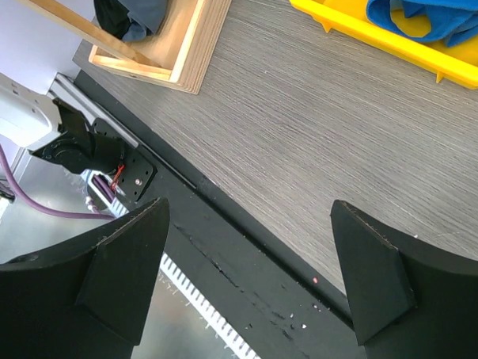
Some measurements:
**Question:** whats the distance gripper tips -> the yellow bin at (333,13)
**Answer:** 0.281 meters

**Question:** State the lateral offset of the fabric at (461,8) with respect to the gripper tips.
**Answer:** right 0.187 meters

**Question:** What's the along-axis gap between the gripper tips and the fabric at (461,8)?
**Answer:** 0.204 meters

